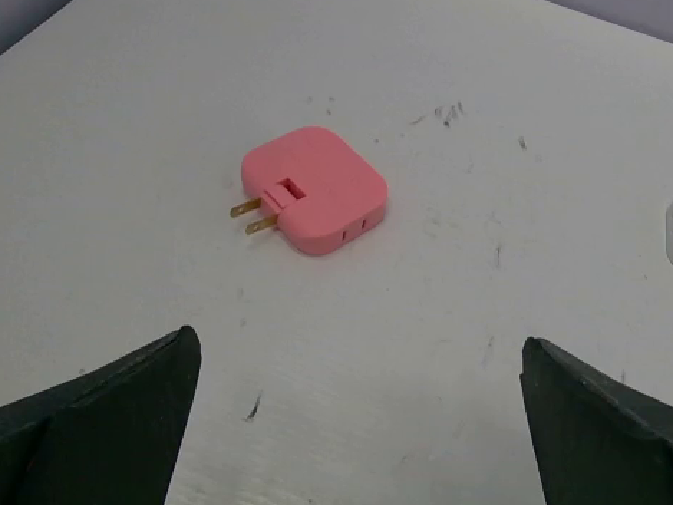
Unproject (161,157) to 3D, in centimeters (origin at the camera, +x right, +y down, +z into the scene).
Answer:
(-9.0, -4.9, 30.1)

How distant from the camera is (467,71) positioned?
374 mm

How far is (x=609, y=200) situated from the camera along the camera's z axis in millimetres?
316

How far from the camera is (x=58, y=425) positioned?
88 millimetres

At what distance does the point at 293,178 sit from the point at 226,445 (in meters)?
0.130

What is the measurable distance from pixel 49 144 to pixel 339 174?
0.149 metres

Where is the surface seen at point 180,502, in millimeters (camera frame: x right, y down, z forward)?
(-56, 90, 202)

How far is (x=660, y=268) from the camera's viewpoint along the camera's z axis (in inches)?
11.40

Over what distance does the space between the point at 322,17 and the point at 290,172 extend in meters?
0.164

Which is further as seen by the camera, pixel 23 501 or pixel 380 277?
pixel 380 277

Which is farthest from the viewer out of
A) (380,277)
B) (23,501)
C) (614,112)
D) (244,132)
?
(614,112)

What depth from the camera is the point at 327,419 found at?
0.738 feet

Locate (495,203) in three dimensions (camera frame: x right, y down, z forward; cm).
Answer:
(8.8, -2.7, 30.5)

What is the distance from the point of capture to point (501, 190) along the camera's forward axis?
1.024 ft

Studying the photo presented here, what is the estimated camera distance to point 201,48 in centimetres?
35.9

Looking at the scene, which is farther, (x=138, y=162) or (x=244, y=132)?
(x=244, y=132)

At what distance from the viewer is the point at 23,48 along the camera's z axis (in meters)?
0.341

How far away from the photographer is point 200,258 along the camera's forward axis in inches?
10.47

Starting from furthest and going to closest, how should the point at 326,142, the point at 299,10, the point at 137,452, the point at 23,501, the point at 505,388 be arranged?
the point at 299,10 > the point at 326,142 > the point at 505,388 > the point at 137,452 > the point at 23,501

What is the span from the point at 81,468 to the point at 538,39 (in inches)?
16.25

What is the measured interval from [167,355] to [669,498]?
103mm

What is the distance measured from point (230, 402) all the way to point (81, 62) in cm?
22.9
